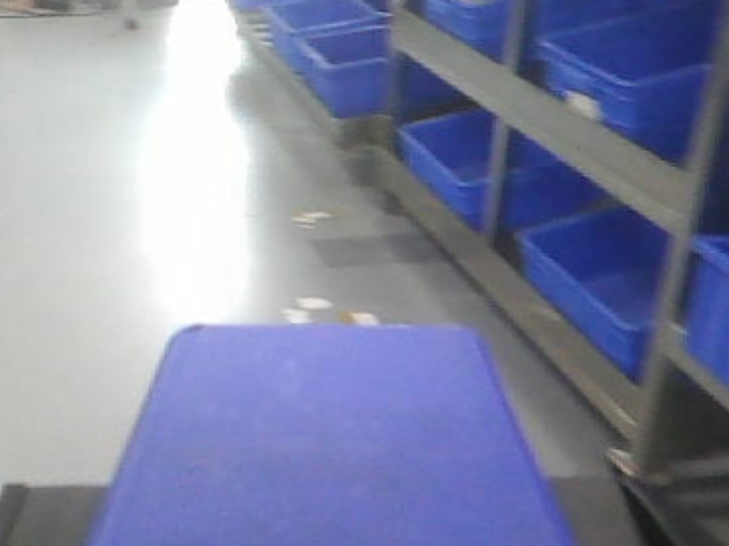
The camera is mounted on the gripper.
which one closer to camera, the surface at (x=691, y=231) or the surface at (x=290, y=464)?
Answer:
surface at (x=290, y=464)
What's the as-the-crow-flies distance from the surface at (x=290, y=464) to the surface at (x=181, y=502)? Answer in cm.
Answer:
1
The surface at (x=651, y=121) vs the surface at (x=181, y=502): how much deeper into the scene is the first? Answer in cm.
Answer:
146
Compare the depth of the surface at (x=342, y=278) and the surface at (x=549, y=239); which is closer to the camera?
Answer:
surface at (x=549, y=239)
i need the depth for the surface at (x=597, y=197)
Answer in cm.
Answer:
222
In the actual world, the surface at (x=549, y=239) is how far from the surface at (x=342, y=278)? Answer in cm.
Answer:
59
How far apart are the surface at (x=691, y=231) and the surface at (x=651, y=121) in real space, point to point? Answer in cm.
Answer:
21
